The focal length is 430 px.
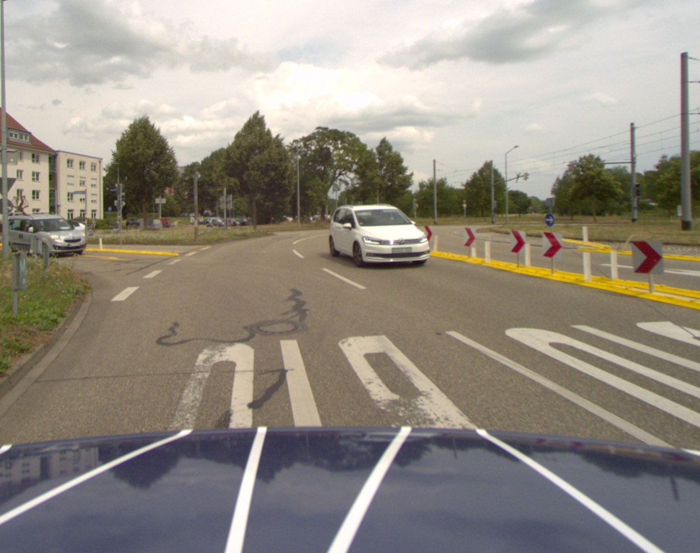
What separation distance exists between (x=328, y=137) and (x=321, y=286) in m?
55.0

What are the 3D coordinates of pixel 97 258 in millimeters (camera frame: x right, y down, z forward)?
(-10201, -590, 15598)

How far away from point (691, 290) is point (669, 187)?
65.7 m

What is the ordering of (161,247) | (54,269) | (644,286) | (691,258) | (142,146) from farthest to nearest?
(142,146), (161,247), (691,258), (54,269), (644,286)

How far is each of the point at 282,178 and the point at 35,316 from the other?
36.9 m

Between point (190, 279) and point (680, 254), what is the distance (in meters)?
12.6

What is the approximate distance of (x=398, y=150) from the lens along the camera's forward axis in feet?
179

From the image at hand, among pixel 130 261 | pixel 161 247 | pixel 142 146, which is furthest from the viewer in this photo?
pixel 142 146

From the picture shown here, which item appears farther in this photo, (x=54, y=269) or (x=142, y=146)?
(x=142, y=146)

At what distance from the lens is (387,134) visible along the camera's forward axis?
55.8 meters

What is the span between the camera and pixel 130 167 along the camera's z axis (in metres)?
38.8

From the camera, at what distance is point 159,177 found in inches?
1555

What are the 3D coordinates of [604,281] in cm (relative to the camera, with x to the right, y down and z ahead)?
(446, 2, 900)

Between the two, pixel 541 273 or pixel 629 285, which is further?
pixel 541 273

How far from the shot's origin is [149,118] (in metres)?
38.6

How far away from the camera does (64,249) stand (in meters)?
15.2

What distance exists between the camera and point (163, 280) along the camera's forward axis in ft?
34.2

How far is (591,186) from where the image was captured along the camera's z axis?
6451 centimetres

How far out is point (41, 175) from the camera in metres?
53.6

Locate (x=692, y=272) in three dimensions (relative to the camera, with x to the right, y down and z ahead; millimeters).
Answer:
(6651, -196, 10255)

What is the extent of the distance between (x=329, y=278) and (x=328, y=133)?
50128 mm

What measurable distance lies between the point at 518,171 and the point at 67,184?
64.6 meters

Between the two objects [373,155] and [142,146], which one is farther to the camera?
[373,155]
